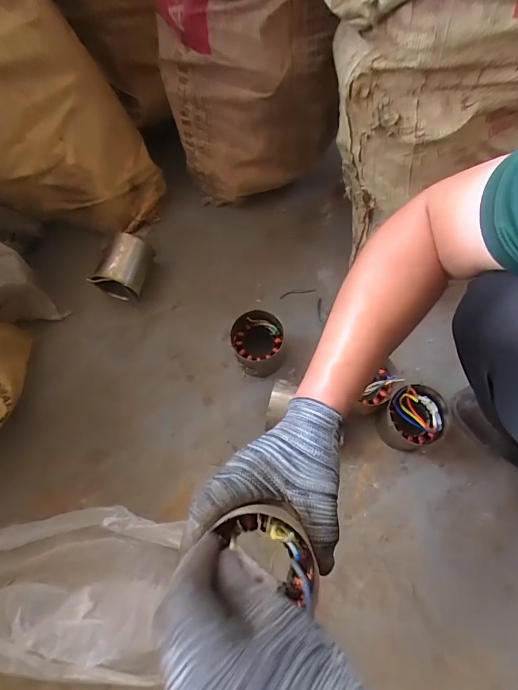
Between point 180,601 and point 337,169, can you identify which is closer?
point 180,601

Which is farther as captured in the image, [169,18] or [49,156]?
[49,156]

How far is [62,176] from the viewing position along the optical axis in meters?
0.74

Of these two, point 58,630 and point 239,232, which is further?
point 239,232

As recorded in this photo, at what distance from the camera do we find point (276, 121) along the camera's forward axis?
69.6 cm

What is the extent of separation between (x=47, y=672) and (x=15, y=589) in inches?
5.03

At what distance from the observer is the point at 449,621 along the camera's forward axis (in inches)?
23.46

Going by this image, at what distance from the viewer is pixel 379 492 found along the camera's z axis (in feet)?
2.18

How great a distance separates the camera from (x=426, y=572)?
0.62 metres

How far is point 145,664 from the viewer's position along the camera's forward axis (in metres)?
0.59

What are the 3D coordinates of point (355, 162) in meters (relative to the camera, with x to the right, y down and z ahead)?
(0.147, -0.277, 0.602)

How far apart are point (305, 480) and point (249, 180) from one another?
2.220ft

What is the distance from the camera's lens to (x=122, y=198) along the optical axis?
828 millimetres

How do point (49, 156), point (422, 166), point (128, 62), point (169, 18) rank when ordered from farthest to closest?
point (128, 62), point (49, 156), point (169, 18), point (422, 166)

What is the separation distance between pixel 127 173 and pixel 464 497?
0.87m

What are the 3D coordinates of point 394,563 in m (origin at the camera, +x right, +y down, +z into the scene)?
(0.214, 0.346, 0.628)

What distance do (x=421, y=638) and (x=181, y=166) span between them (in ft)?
3.36

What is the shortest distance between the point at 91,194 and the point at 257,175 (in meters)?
0.33

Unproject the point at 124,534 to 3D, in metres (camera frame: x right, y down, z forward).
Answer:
(-0.219, 0.308, 0.645)

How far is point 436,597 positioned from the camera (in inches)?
23.95

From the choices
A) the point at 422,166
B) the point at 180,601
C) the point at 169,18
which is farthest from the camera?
the point at 169,18

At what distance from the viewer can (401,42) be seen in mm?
448

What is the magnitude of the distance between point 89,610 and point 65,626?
0.122ft
